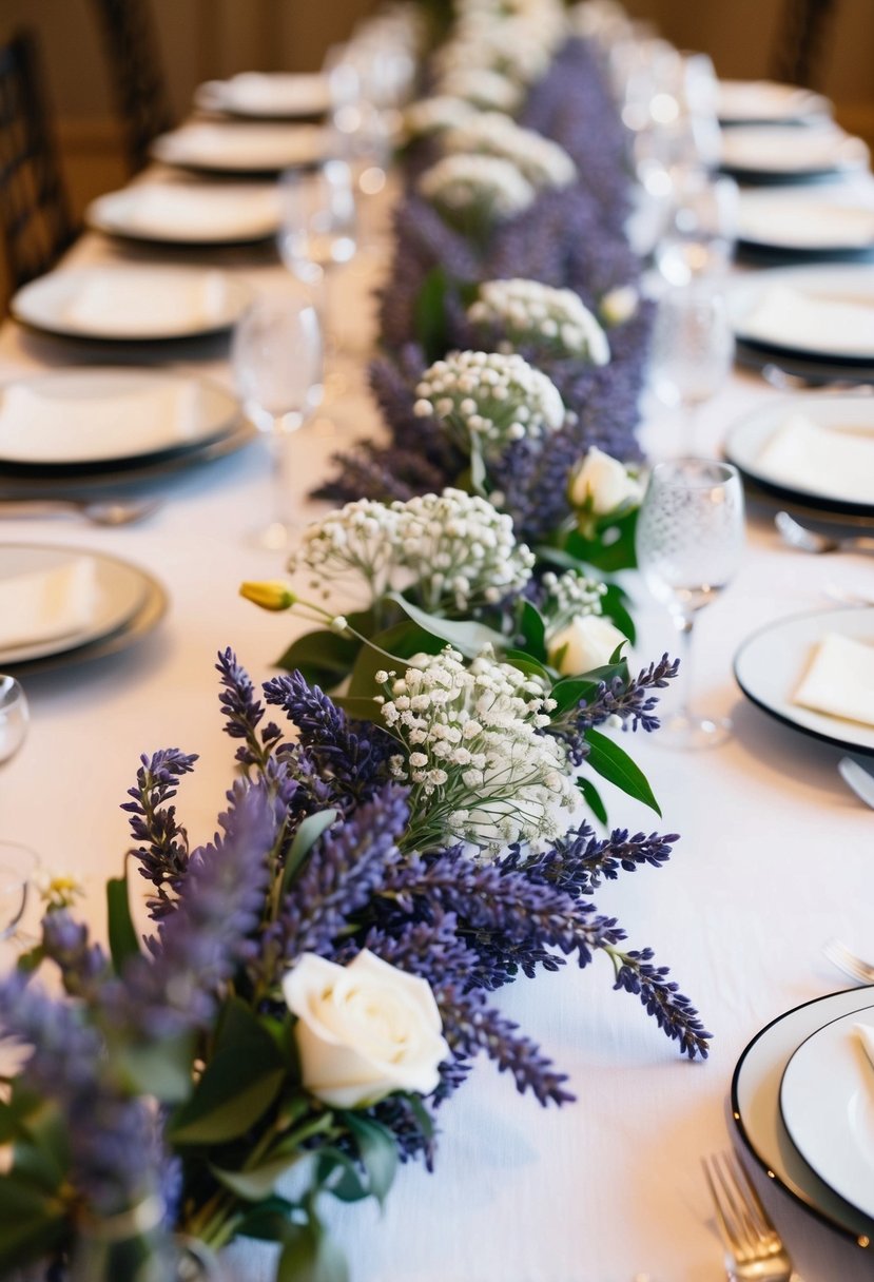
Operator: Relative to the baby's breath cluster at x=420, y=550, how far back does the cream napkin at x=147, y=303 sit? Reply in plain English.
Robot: Along the viewing axis, the cream napkin at x=147, y=303 lies beyond the baby's breath cluster at x=420, y=550 by 0.89 metres.
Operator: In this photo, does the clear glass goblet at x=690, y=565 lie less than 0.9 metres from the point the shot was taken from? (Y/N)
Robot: N
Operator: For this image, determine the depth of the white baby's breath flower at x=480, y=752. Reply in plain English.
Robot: The camera sees the white baby's breath flower at x=480, y=752 at a depth of 1.34 metres.
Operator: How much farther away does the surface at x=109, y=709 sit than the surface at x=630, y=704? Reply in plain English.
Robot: Measured from the camera, the surface at x=109, y=709 sits behind the surface at x=630, y=704 by 0.28 metres.
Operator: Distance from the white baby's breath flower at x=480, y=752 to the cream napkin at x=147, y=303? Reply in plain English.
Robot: The cream napkin at x=147, y=303 and the white baby's breath flower at x=480, y=752 are 1.20 metres apart.
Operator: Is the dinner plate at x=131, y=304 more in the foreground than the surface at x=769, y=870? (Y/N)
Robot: N
